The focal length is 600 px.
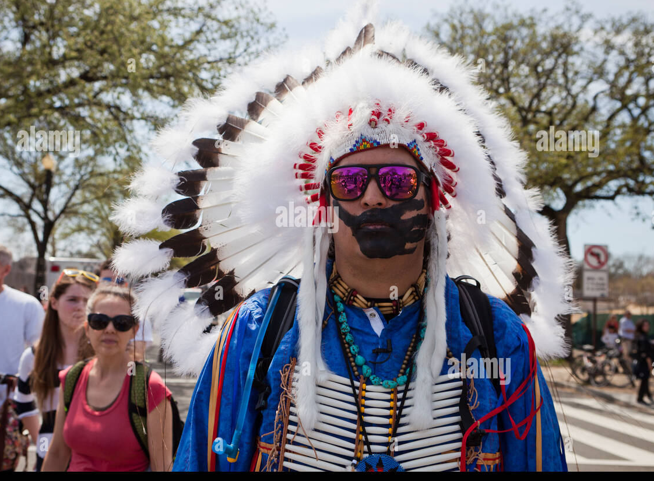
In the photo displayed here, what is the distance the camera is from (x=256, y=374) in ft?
6.29

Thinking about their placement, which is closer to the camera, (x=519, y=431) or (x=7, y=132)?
(x=519, y=431)

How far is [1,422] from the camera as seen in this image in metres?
3.96

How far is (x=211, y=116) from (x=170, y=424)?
1.41m

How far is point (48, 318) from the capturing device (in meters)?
3.93

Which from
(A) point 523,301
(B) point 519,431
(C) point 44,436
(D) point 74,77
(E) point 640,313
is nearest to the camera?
(B) point 519,431

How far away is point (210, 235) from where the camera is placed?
7.86 ft

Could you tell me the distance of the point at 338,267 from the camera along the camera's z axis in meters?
2.15

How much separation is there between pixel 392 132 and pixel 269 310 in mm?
741

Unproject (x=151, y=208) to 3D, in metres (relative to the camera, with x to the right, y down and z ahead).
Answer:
(-0.70, -0.13, 2.37)

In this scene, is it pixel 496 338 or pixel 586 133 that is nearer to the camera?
pixel 496 338

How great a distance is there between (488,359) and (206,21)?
1343 centimetres

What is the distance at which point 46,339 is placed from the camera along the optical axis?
3.85m

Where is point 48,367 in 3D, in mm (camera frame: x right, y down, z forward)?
(-1750, 794, 3716)

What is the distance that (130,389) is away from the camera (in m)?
2.82

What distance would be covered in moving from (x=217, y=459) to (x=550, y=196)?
1846cm

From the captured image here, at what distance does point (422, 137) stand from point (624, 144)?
55.9ft

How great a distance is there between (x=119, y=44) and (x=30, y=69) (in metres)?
1.87

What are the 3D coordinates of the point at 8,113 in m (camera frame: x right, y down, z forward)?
(-6.59, -2.63, 12.25)

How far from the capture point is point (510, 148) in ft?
7.70

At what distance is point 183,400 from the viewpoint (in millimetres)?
9102

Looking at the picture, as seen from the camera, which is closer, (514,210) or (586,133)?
(514,210)

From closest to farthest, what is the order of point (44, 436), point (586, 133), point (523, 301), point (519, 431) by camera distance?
point (519, 431)
point (523, 301)
point (44, 436)
point (586, 133)
